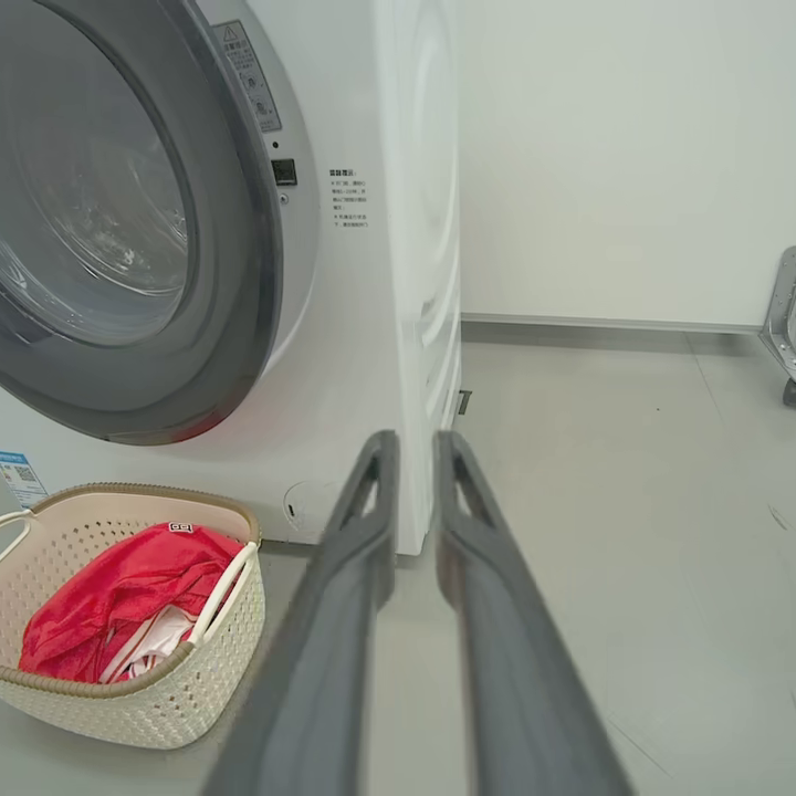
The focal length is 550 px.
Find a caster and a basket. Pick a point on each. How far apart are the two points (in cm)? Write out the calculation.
Caster: at (795, 390), depth ≈ 85.8 cm
Basket: at (152, 711), depth ≈ 42.2 cm
Difference across the image ≈ 87.4 cm
Depth difference = 85.8 - 42.2 = 43.6 cm
Total distance = √(difference across the image² + depth difference²) = √(87.4² + 43.6²) = 97.7 cm
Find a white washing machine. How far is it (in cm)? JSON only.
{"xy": [152, 173], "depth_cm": 48.5}
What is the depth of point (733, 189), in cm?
86.1
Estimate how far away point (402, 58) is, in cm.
41.7
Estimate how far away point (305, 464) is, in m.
0.578
